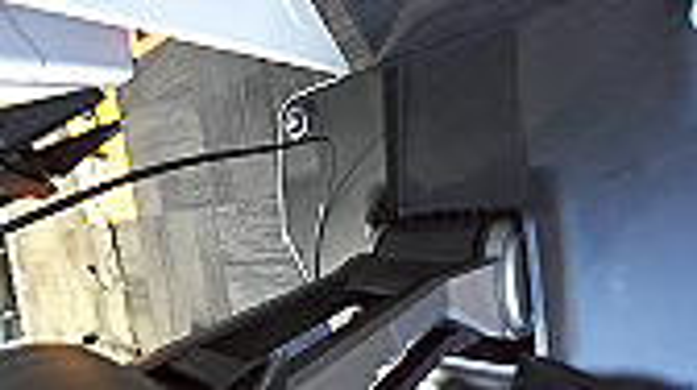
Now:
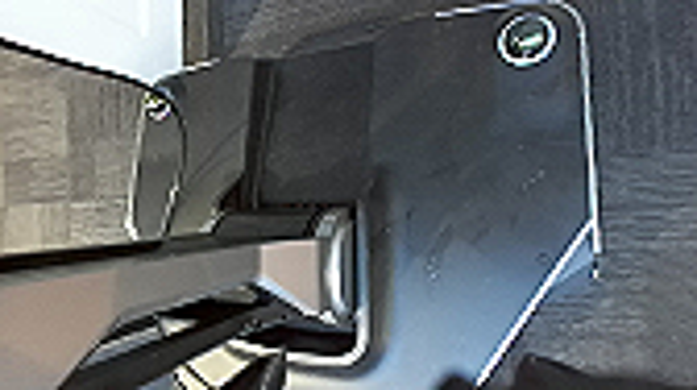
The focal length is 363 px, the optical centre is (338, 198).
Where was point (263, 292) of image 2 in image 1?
[451, 322]
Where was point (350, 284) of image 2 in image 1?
[525, 296]
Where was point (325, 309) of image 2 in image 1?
[505, 327]
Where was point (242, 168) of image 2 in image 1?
[385, 179]
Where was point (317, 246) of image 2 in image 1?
[493, 270]
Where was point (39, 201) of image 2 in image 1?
[190, 206]
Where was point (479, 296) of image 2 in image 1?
[680, 306]
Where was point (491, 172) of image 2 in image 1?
[688, 167]
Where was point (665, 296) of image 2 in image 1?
out of view
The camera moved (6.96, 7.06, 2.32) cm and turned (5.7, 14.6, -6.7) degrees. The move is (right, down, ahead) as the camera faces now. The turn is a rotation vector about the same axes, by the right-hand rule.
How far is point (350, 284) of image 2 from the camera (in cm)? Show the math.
Same point in image 1: (525, 296)
Lens distortion: small
With the camera's turn undone = (525, 296) rotated by (-5.7, -14.6, 6.7) degrees = (410, 341)
Disparity in x = 410 - 350 = 60 px
Pixels from centre = 410 - 338 = 72 px
Depth = (focal length × move right - pixels from centre × move ahead) / disparity = (363 × 6.96 - 72 × 2.32) / 60 = (2526.48 - 167.04) / 60 = 2359.44 / 60 = 39.3 cm
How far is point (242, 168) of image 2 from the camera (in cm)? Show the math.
Same point in image 1: (385, 179)
Lens distortion: small
With the camera's turn undone = (385, 179) rotated by (-5.7, -14.6, 6.7) degrees = (292, 215)
Disparity in x = 292 - 242 = 50 px
Pixels from centre = 292 - 338 = -46 px
Depth = (focal length × move right - pixels from centre × move ahead) / disparity = (363 × 6.96 - (-46) × 2.32) / 50 = (2526.48 - (-106.72)) / 50 = 2633.2 / 50 = 52.7 cm
